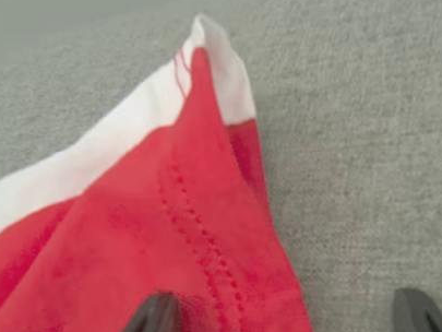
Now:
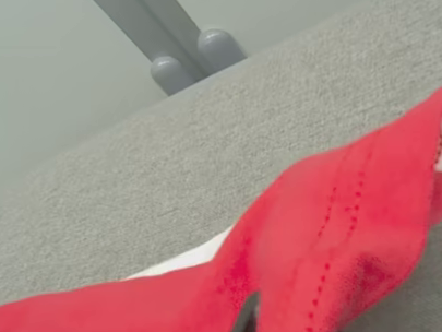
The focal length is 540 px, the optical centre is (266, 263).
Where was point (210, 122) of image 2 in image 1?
[333, 90]
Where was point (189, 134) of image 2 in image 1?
[288, 102]
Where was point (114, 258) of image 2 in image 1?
out of view
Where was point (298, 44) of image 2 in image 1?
out of view
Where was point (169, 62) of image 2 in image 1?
out of view
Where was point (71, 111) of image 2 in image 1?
out of view
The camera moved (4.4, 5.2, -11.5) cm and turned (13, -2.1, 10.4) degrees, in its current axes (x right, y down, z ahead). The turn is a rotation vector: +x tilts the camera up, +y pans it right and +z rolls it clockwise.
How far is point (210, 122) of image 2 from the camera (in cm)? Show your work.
Match in image 1: (333, 90)
Lens distortion: small
Without the rotation = (333, 90) rotated by (-13, 2.1, -10.4) degrees = (329, 206)
Shift in x = 329 − 210 = 119 px
Pixels from centre = 329 − 266 = 63 px
Depth = (focal length × move right − pixels from centre × move ahead) / shift = (540 × 4.4 − 63 × (-11.5)) / 119 = (2376 − (-724.5)) / 119 = 3100.5 / 119 = 26.1 cm
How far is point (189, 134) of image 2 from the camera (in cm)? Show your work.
Match in image 1: (288, 102)
Lens distortion: small
Without the rotation = (288, 102) rotated by (-13, 2.1, -10.4) degrees = (289, 225)
Shift in x = 289 − 189 = 100 px
Pixels from centre = 289 − 266 = 23 px
Depth = (focal length × move right − pixels from centre × move ahead) / shift = (540 × 4.4 − 23 × (-11.5)) / 100 = (2376 − (-264.5)) / 100 = 2640.5 / 100 = 26.4 cm
